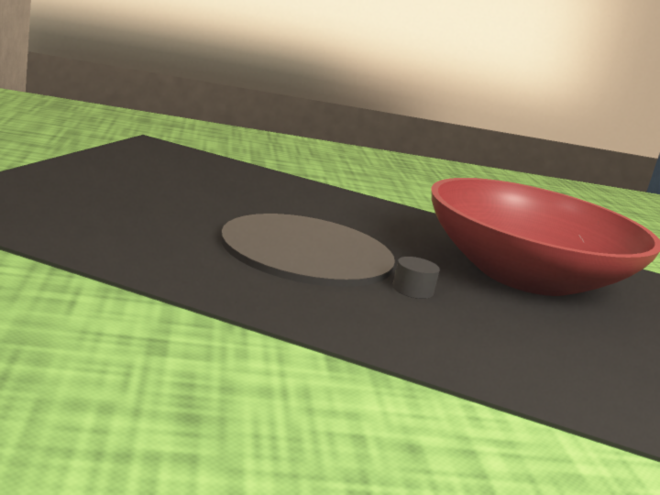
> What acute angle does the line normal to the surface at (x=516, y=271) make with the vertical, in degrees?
42 degrees
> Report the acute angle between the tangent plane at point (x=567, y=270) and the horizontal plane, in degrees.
54 degrees
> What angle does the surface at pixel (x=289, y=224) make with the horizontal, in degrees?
0 degrees
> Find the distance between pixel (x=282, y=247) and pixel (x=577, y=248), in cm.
18.7 centimeters
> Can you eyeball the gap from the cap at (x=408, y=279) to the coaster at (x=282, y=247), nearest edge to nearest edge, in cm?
0.6 centimeters
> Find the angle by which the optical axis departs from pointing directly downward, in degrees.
71 degrees
